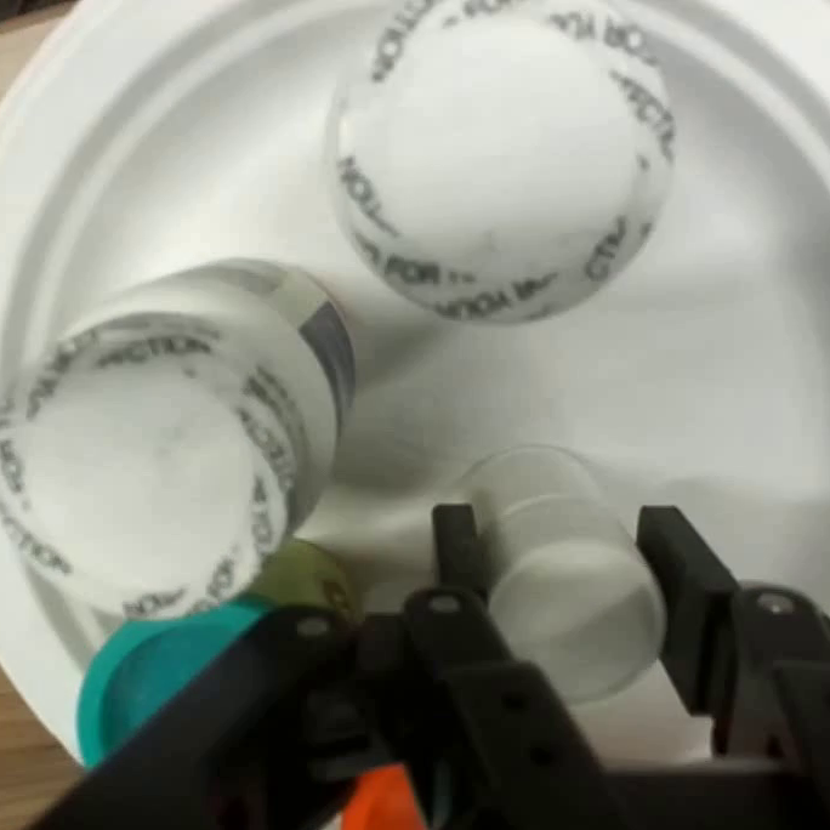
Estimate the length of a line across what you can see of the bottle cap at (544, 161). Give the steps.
Actual size: about 3.9 cm
Edges: (333, 161), (672, 161)
Apparent size = 672 - 333 = 339 px
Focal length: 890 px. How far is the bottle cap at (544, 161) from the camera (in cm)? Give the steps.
Depth = focal length * actual size / apparent size = 890 * 3.9 / 339 = 10.2 cm
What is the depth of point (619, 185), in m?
0.10
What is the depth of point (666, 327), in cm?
19.0
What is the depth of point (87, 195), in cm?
17.2
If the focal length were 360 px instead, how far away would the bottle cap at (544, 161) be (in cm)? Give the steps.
Depth = focal length * actual size / apparent size = 360 * 3.9 / 339 = 4.1 cm
